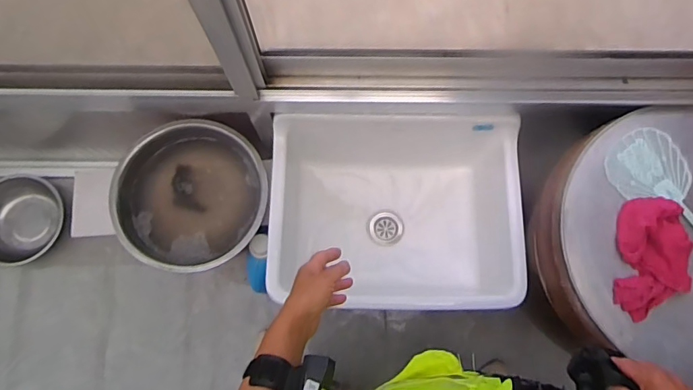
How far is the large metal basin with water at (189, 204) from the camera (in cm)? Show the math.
Edges: (108, 195), (269, 195)
Physical size ≈ 35.6 cm
Apparent size = 269 - 108 = 161 px
Focal length ≈ 470 px
Depth = focal length · physical size / apparent size = 470 · 35.6 / 161 = 103.9 cm
